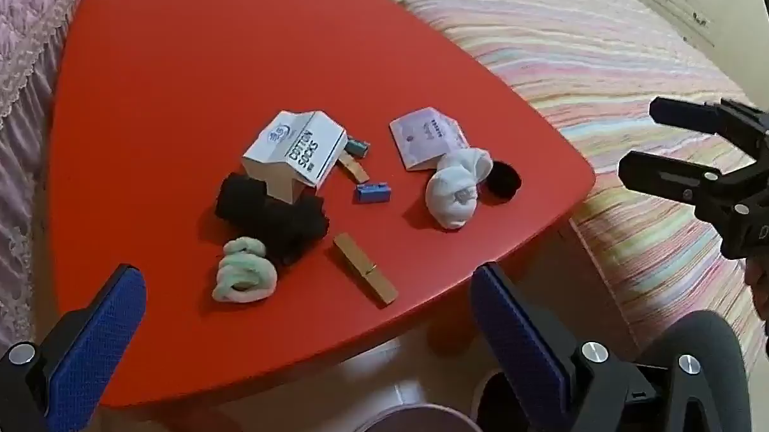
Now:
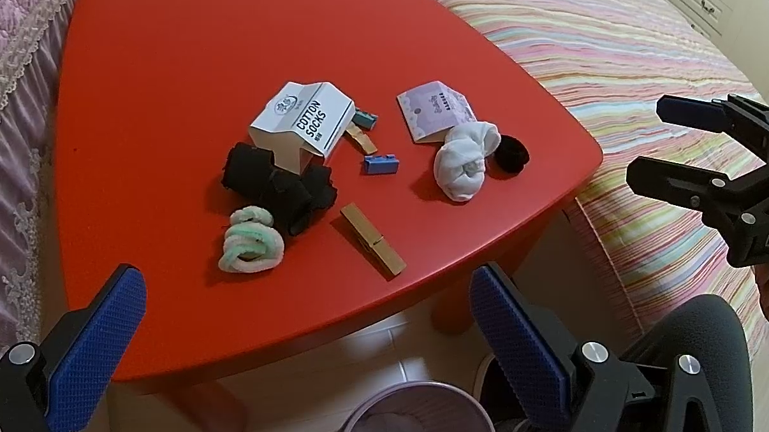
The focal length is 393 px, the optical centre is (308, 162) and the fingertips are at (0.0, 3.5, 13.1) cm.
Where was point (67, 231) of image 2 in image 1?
[61, 256]
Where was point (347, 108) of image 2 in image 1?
[340, 137]
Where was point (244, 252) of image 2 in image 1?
[238, 282]
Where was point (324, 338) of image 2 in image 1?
[319, 365]
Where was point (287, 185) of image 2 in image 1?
[280, 215]
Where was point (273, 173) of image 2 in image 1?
[266, 203]
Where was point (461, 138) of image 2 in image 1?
[453, 166]
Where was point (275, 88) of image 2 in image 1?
[268, 118]
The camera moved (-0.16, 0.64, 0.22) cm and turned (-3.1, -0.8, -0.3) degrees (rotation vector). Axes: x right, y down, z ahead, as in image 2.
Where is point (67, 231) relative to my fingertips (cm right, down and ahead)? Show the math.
Match in image 1: (61, 256)
Lens distortion: too large to triangulate
Depth by eye ≈ 25.2 cm
Right of the camera ≈ -18.2 cm
Down from the camera ≈ 5.2 cm
From the fingertips = (right, down, depth) - fingertips = (-18.2, 5.2, 25.2) - (0.0, 3.5, 13.1) = (-18.2, 1.7, 12.1) cm
Between the fingers? no
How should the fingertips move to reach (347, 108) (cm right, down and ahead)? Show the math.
Match in image 1: (340, 137)
Lens distortion: small
With the camera's turn undone = (340, 137) rotated by (3.1, 0.8, 0.3) degrees = (346, 116)
Parallax in y = 116 - 108 = 8 px, too small to triangulate
Depth by eye ≈ 31.0 cm
Right of the camera = (x - centre x) * depth / focal length = (347 - 308) * 31.0 / 393 = 3.1 cm
Down from the camera = (y - centre y) * depth / focal length = (108 - 162) * 31.0 / 393 = -4.3 cm
From the fingertips = (right, down, depth) - fingertips = (3.1, -4.3, 31.0) - (0.0, 3.5, 13.1) = (3.1, -7.8, 17.9) cm
Between the fingers? no
